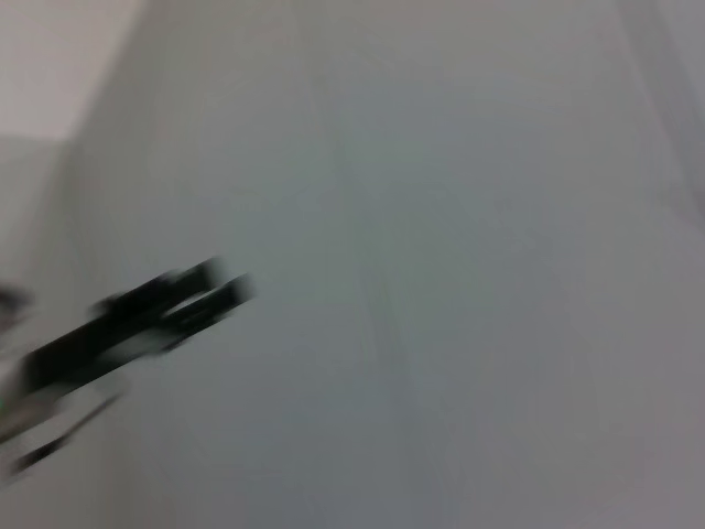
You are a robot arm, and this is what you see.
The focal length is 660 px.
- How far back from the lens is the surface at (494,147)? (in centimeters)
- About 45.3 cm
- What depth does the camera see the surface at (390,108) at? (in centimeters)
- About 52.5 cm
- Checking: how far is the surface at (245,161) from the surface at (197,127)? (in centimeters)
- About 10.2 cm
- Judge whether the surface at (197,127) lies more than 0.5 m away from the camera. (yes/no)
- Yes
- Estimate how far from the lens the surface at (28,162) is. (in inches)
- About 37.1 in
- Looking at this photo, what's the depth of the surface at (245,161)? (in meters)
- About 0.663 m
